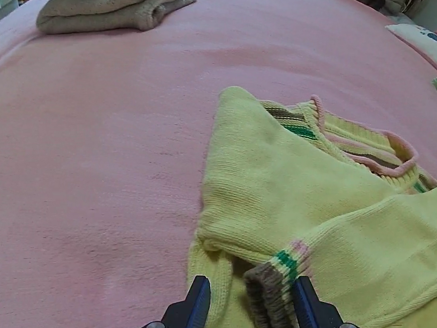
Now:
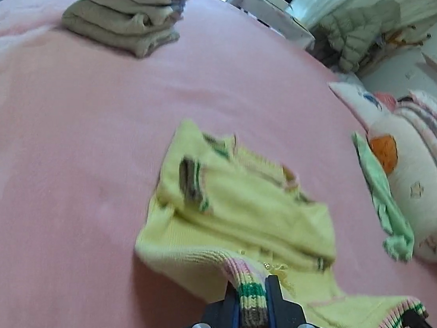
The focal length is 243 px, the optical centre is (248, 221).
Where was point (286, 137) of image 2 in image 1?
[375, 93]
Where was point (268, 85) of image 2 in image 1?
[330, 32]
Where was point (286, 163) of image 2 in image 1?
[388, 129]
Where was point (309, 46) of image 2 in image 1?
out of view
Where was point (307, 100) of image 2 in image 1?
[376, 45]
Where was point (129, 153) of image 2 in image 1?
[142, 170]
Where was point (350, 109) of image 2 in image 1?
[419, 52]
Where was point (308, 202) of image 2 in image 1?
[430, 187]
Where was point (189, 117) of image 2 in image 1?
[238, 85]
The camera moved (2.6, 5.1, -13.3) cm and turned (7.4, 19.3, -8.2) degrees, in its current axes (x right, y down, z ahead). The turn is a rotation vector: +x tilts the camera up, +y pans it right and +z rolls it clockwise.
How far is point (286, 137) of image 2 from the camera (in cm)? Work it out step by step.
Match in image 1: (375, 93)
Lens distortion: too large to triangulate
Estimated depth ~ 52.6 cm
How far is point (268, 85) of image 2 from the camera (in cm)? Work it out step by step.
Match in image 1: (330, 32)
Lens distortion: too large to triangulate
Estimated depth ~ 61.8 cm
